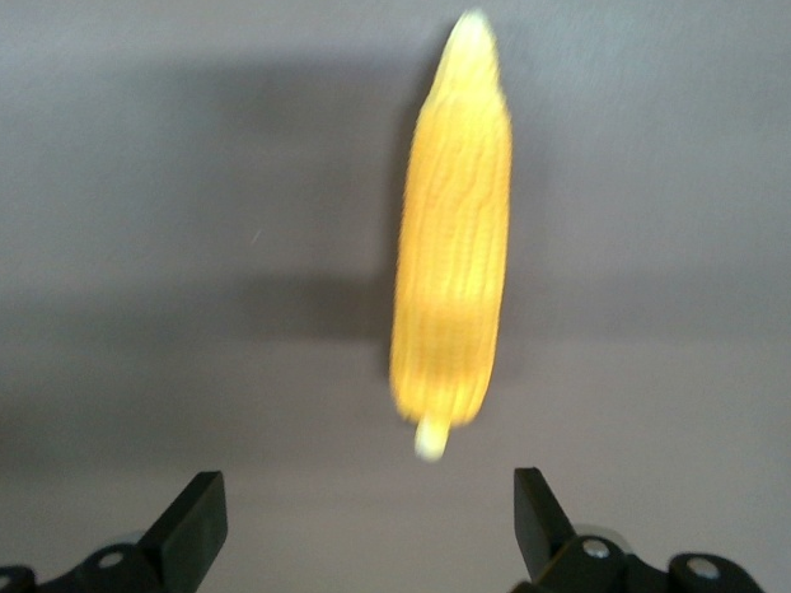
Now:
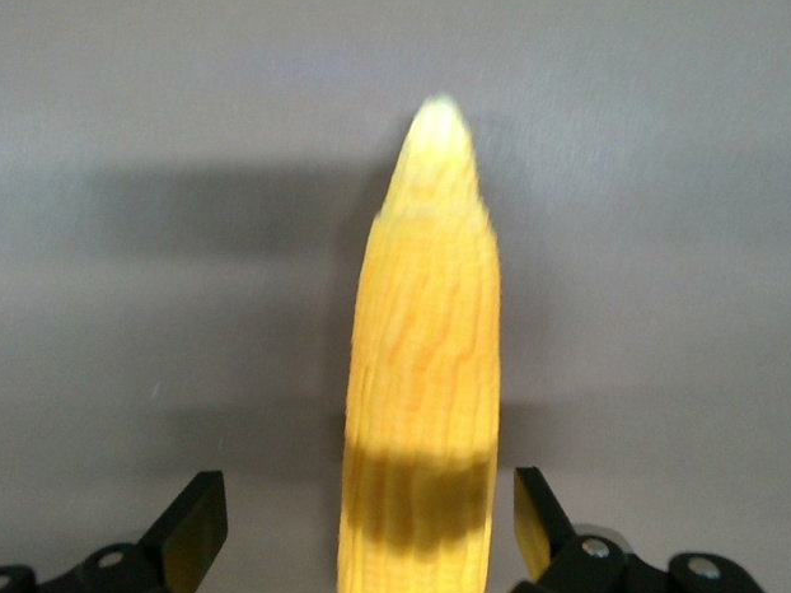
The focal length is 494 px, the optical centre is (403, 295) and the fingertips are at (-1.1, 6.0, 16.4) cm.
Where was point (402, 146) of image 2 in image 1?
[444, 49]
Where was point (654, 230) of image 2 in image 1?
[631, 115]
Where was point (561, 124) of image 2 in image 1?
[564, 28]
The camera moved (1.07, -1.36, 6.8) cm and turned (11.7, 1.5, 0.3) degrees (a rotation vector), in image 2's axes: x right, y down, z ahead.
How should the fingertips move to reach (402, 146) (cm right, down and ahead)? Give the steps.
Same point in image 1: (444, 49)
Lens distortion: small
With the camera's turn undone = (444, 49) rotated by (-11.7, -1.5, -0.3) degrees = (427, 165)
Shift in x = 427 - 402 = 25 px
Pixels from centre = 427 - 403 = 24 px
Depth = (focal length * move right - pixels from centre * move ahead) / shift = (494 * 1.07 - 24 * 6.8) / 25 = (528.58 - 163.2) / 25 = 365.38 / 25 = 14.6 cm
Right of the camera = (x - centre x) * depth / focal length = (402 - 403) * 14.6 / 494 = 0.0 cm
Down from the camera = (y - centre y) * depth / focal length = (146 - 295) * 14.6 / 494 = -4.4 cm
Offset = (right, down, depth) - fingertips = (0.0, -4.4, 14.6) - (-1.1, 6.0, 16.4) = (1.1, -10.4, -1.8) cm
Is that point where the fingertips would close? no
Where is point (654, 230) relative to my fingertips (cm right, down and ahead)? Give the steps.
Same point in image 1: (631, 115)
Lens distortion: small
With the camera's turn undone = (631, 115) rotated by (-11.7, -1.5, -0.3) degrees = (604, 223)
Shift in x = 604 - 654 = -50 px
Pixels from centre = 604 - 403 = 201 px
Depth = (focal length * move right - pixels from centre * move ahead) / shift = (494 * 1.07 - 201 * 6.8) / (-50) = (528.58 - 1366.8) / (-50) = -838.22 / (-50) = 16.8 cm
Right of the camera = (x - centre x) * depth / focal length = (654 - 403) * 16.8 / 494 = 8.5 cm
Down from the camera = (y - centre y) * depth / focal length = (230 - 295) * 16.8 / 494 = -2.2 cm
Offset = (right, down, depth) - fingertips = (8.5, -2.2, 16.8) - (-1.1, 6.0, 16.4) = (9.6, -8.2, 0.4) cm
Is that point where the fingertips would close? no
